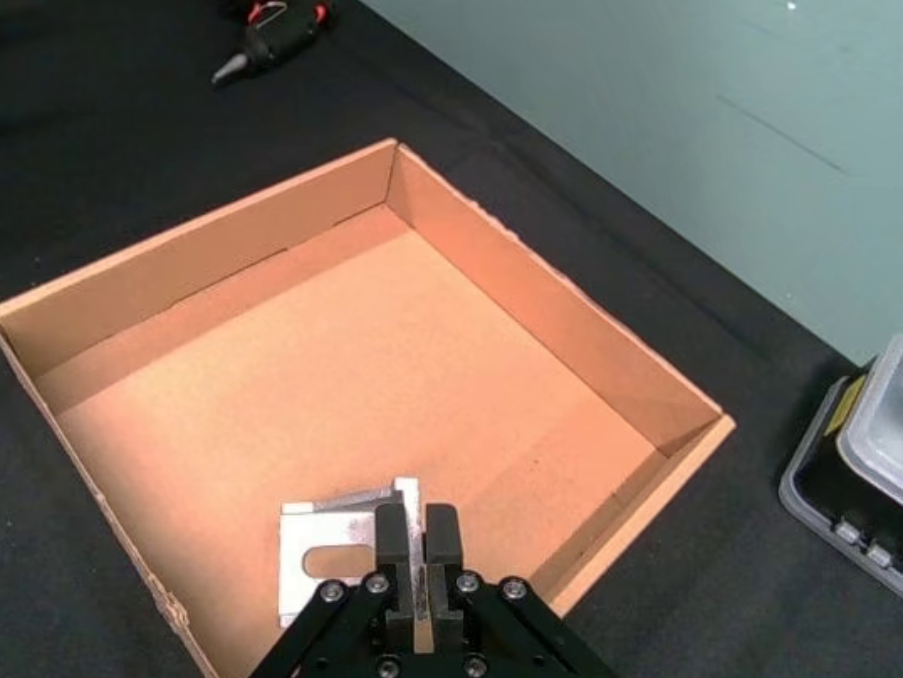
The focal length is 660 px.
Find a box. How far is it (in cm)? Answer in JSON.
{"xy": [341, 333], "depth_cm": 29.9}
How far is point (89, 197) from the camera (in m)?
0.333
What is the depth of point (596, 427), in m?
0.288
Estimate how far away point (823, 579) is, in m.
0.260
